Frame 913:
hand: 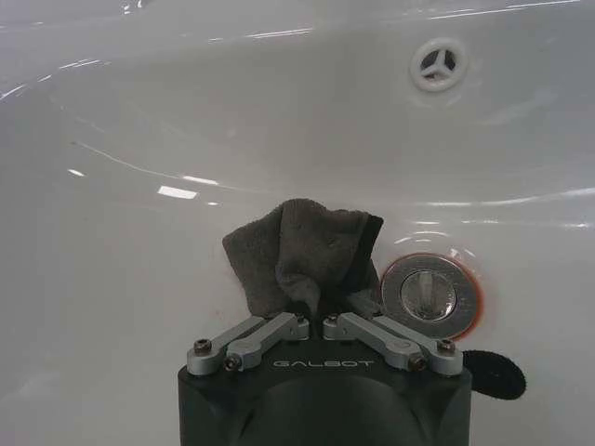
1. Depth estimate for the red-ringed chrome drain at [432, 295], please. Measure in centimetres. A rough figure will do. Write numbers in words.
twenty-three centimetres
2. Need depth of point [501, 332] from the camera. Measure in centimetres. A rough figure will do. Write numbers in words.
twenty-two centimetres
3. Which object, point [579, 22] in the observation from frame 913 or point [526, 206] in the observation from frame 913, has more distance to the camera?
point [526, 206] in the observation from frame 913
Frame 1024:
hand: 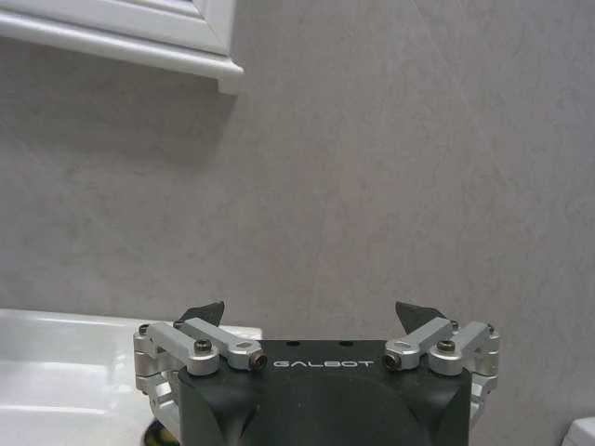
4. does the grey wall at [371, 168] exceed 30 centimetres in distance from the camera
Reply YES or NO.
YES
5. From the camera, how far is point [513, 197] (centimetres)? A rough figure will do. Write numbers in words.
sixty-six centimetres
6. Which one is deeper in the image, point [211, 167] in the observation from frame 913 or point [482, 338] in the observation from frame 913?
point [211, 167] in the observation from frame 913
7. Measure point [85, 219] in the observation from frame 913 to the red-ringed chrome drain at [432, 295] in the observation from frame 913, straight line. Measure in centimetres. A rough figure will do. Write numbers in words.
twenty-five centimetres
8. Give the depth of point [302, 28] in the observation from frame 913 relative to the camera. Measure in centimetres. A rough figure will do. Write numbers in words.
twenty centimetres
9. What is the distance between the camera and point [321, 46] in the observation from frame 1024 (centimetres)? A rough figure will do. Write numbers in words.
fifty-six centimetres
